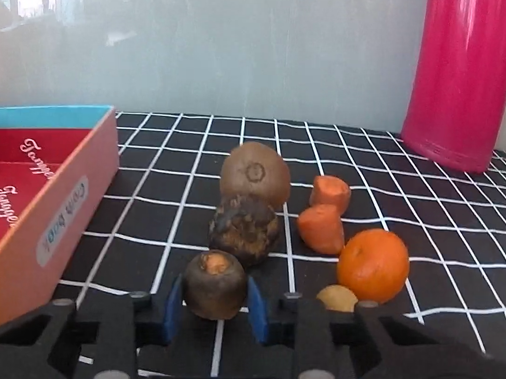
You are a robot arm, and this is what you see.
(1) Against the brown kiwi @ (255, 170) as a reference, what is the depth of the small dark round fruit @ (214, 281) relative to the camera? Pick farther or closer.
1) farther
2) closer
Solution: 2
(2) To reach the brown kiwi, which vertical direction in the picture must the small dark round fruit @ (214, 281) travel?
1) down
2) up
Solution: 2
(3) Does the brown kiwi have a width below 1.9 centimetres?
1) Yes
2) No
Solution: 2
